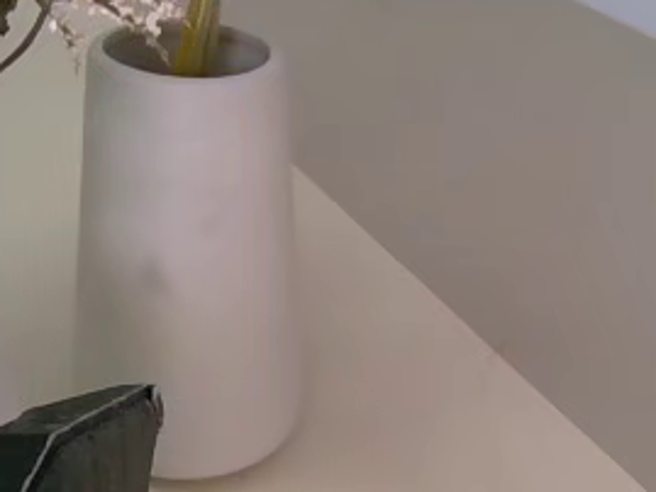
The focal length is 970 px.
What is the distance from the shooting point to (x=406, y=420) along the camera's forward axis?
37.7 centimetres

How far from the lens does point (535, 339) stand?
1.430 feet

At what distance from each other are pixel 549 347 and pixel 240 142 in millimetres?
208

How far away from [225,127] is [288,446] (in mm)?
134

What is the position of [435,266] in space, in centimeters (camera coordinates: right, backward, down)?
(5.4, -48.2, 1.1)

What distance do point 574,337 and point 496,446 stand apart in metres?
0.094

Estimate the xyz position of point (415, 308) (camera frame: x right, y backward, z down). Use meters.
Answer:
(0.041, -0.448, 0.029)

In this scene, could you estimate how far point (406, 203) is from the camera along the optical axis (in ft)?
1.757

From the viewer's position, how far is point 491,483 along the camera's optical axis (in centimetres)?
35.1

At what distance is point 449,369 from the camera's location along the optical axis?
41.0 centimetres

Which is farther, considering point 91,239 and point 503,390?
point 503,390

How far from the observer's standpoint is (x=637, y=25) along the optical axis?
2.639 ft

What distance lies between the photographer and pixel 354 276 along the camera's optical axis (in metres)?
0.467

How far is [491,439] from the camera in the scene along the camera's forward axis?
0.372 meters

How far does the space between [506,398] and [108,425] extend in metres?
0.327

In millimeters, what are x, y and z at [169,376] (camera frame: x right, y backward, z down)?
(-49, -303, 41)

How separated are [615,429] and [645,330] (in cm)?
8.0

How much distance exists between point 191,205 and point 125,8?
0.383 ft

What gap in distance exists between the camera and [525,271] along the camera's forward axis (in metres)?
0.488

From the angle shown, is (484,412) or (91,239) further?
(484,412)

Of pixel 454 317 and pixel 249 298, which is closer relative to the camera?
pixel 249 298
